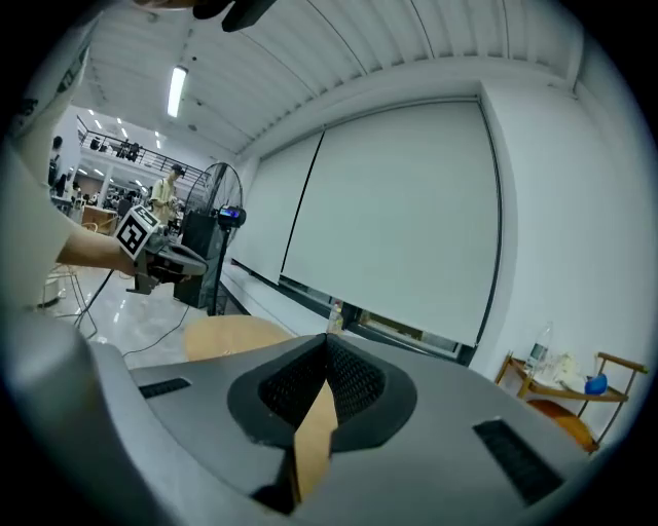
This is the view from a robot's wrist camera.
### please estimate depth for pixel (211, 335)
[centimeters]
around 54.7 centimeters

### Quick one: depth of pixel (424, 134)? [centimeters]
around 93.2 centimeters

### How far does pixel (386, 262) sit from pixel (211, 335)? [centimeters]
around 106.9 centimeters

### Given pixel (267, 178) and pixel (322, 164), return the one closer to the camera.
pixel (322, 164)

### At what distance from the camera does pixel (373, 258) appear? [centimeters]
around 107.3 centimeters

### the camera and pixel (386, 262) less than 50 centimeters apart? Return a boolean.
false

